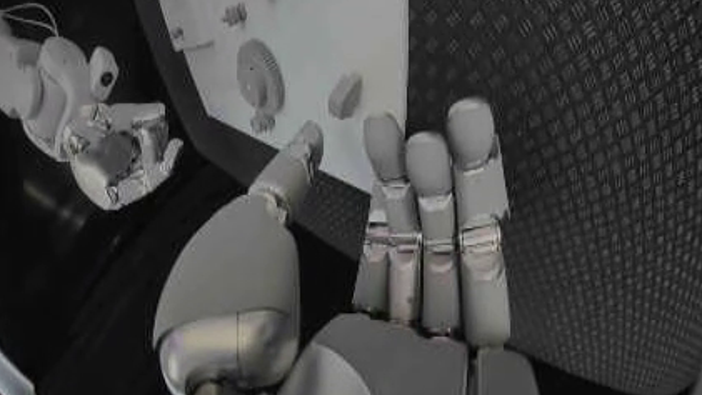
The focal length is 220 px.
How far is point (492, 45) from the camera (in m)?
0.087
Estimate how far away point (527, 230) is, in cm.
12.1
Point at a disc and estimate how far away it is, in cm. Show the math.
Pixel: (259, 82)
Edges: (247, 41), (275, 124)
Apparent size = √((275 − 247)² + (124 − 41)²) = 88 px
True size ≈ 7.4 cm
Distance from the camera = focal length × true size ÷ apparent size = 220 × 7.4 ÷ 88 = 18.5 cm
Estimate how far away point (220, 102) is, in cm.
28.9
